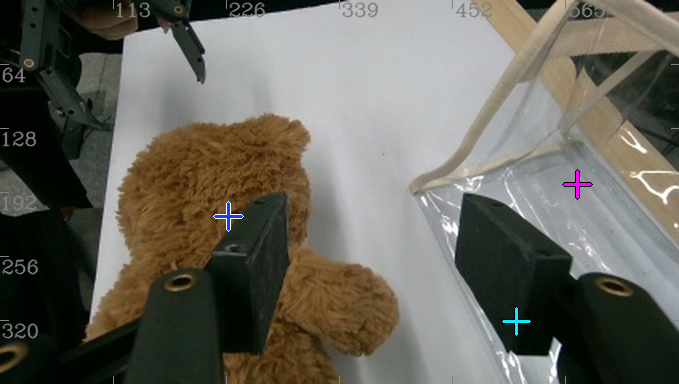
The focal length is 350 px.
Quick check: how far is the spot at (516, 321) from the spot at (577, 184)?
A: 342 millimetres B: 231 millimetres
A: 342 millimetres
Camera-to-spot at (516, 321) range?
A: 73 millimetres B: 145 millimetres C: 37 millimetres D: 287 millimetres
A: 73 millimetres
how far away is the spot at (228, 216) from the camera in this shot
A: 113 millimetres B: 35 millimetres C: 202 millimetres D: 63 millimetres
C: 202 millimetres
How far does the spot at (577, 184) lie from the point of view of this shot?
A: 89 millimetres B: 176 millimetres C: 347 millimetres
C: 347 millimetres
